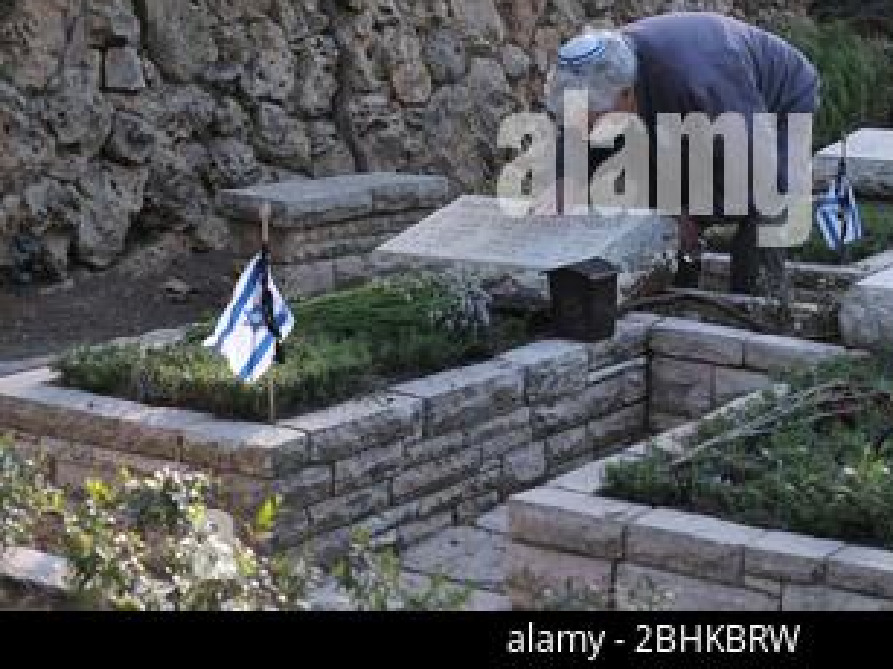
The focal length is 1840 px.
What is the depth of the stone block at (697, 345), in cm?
573.8
